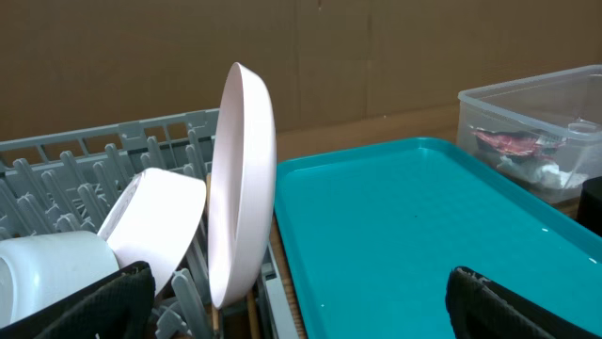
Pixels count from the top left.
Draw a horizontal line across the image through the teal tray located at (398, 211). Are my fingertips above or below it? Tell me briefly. In the image, the fingertips are below the teal tray located at (398, 211).
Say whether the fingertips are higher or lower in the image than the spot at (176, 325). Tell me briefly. In the image, the fingertips appear higher than the spot at (176, 325).
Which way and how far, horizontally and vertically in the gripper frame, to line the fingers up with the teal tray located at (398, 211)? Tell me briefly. Go 0.12 m to the right and 0.14 m down.
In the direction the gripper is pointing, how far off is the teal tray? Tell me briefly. Still 0.25 m.
